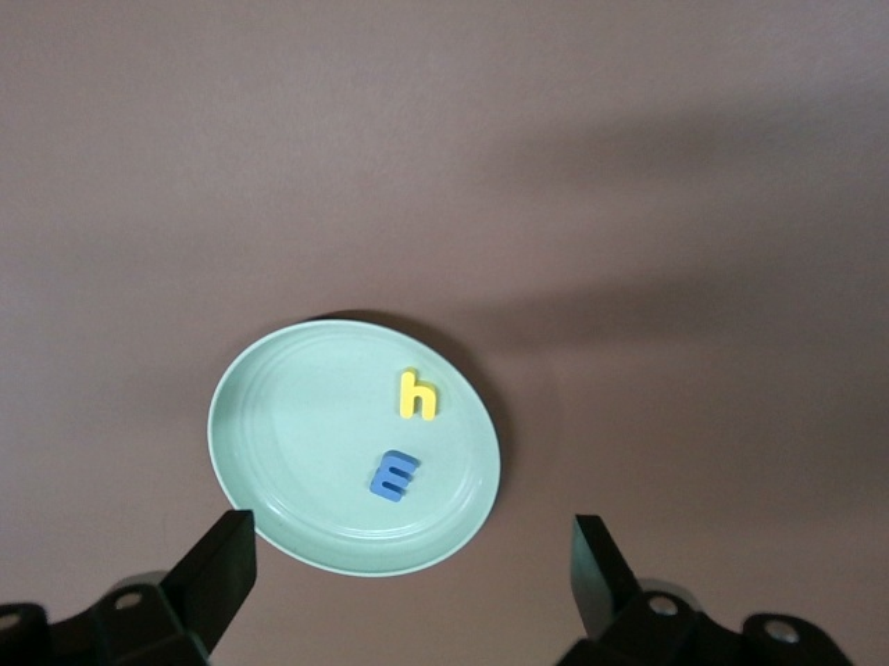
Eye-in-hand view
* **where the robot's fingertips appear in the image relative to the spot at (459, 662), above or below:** above
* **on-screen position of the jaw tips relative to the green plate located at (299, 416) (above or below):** below
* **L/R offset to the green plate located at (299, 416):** 9.5 cm to the left
